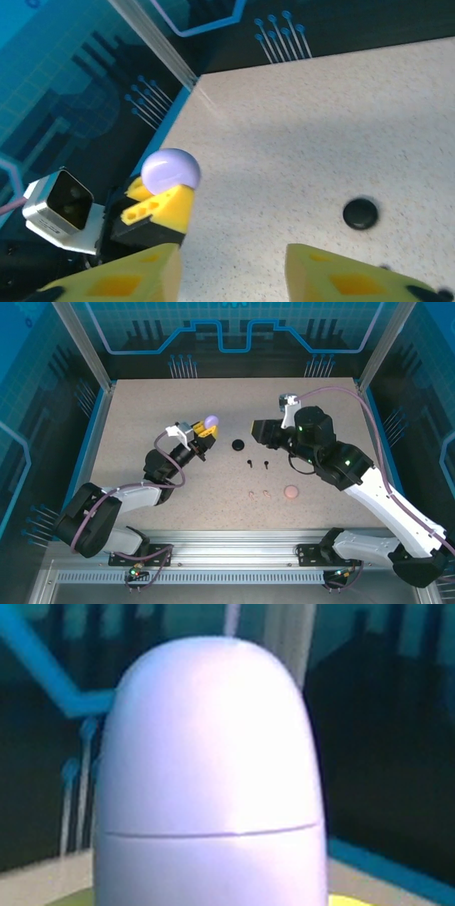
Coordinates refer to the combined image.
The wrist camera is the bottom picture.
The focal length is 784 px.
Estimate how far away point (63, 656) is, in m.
0.69
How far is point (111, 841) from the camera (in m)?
0.06
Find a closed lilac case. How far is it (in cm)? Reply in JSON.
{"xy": [209, 897], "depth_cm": 5.8}
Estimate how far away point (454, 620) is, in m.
0.78
